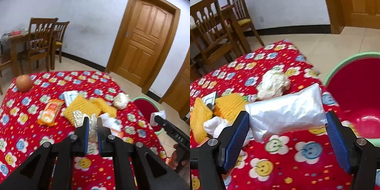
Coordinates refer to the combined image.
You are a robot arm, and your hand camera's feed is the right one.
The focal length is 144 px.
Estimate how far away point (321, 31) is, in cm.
172.5
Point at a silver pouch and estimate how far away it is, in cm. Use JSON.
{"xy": [288, 113], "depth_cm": 11.2}
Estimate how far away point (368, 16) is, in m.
1.43
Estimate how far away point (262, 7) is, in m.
1.98
